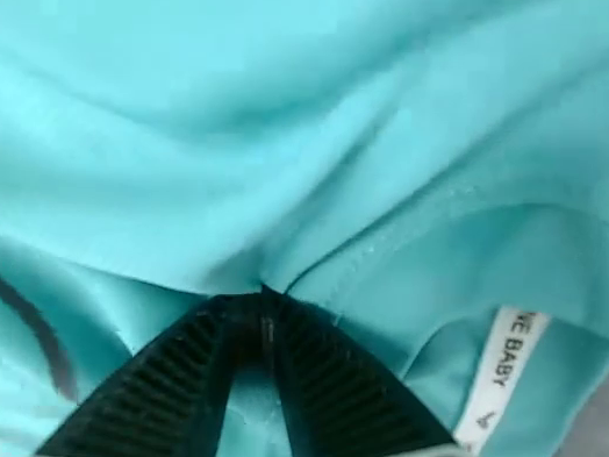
1. Depth reading at the point at (205, 164)? [millimetres]
96 millimetres
2. For my depth test, please say which of the point at (602, 436) and the point at (234, 172) is the farther object.
The point at (602, 436)
3. What's the depth to the point at (206, 202)? [millimetres]
99 millimetres
